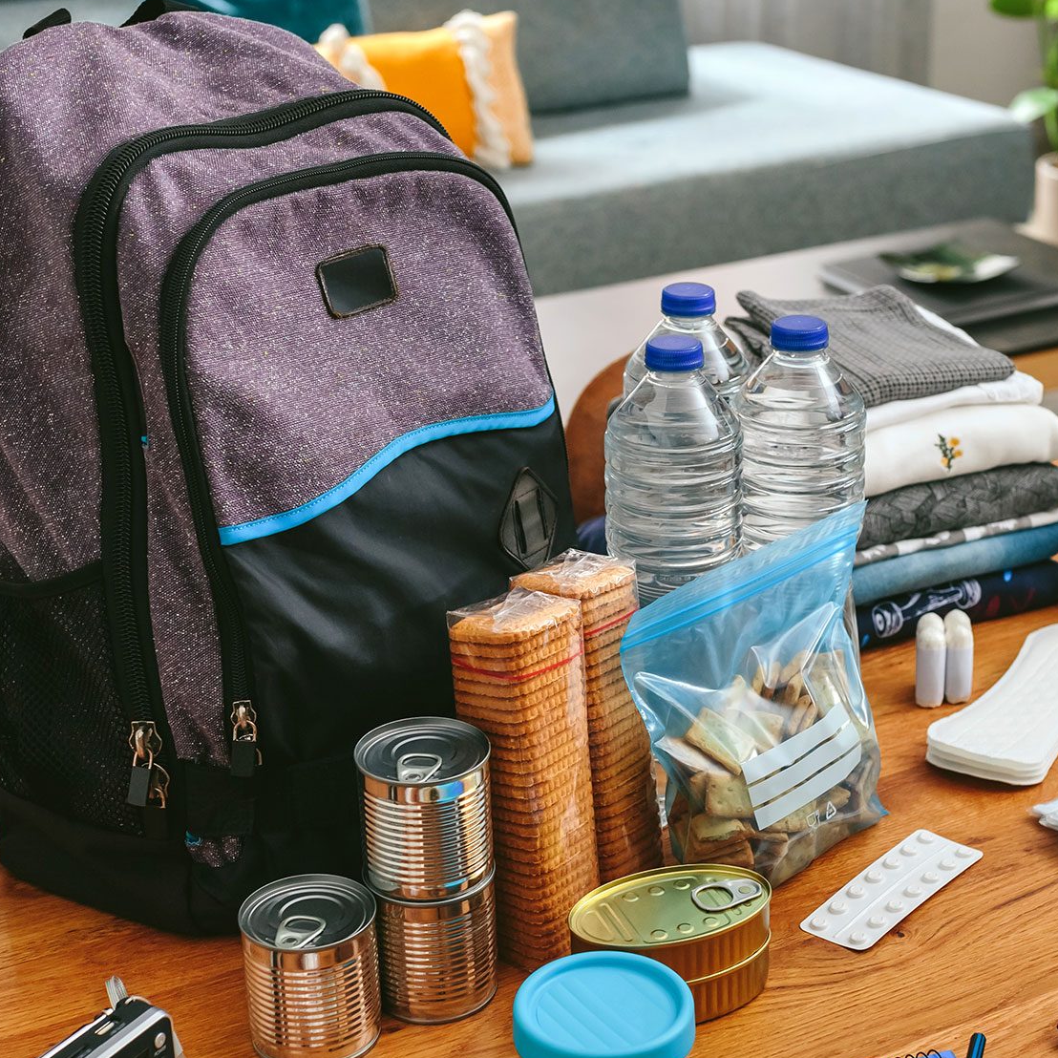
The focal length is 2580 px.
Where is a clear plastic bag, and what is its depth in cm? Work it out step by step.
Location: (759, 707)
Endpoints: (759, 871), (765, 547)
Apparent size = sqrt((765 - 759)**2 + (871 - 547)**2) = 324 px
Real size ~ 15.3 cm
Distance from the camera = focal length * real size / apparent size = 2580 * 15.3 / 324 = 121.8 cm
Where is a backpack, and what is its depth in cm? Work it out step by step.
Location: (212, 447)
Endpoints: (189, 928), (235, 19)
Apparent size = sqrt((235 - 189)**2 + (928 - 19)**2) = 910 px
Real size ~ 42.1 cm
Distance from the camera = focal length * real size / apparent size = 2580 * 42.1 / 910 = 119.4 cm
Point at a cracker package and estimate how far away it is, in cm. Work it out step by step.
Location: (530, 761)
Endpoints: (515, 590), (548, 960)
Apparent size = sqrt((548 - 515)**2 + (960 - 590)**2) = 371 px
Real size ~ 16.6 cm
Distance from the camera = focal length * real size / apparent size = 2580 * 16.6 / 371 = 115.4 cm
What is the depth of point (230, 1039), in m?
1.156
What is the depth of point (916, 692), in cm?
140.7
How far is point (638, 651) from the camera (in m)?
1.184
